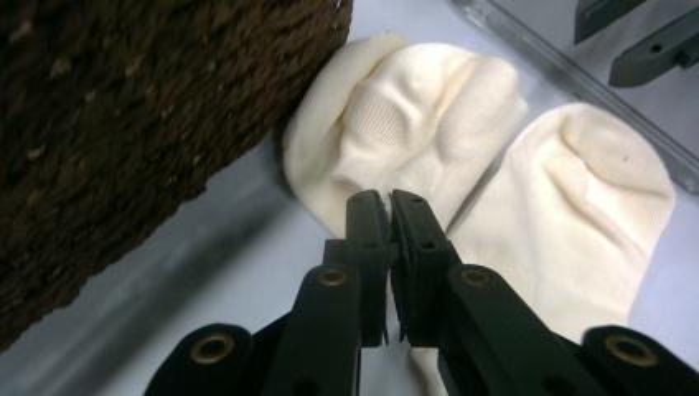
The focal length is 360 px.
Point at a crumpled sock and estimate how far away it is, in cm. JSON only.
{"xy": [412, 116], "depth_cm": 10.5}
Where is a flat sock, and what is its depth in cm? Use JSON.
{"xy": [577, 215], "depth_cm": 13.1}
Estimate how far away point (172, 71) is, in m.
0.087
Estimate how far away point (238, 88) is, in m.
0.111
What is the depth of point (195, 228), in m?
0.132
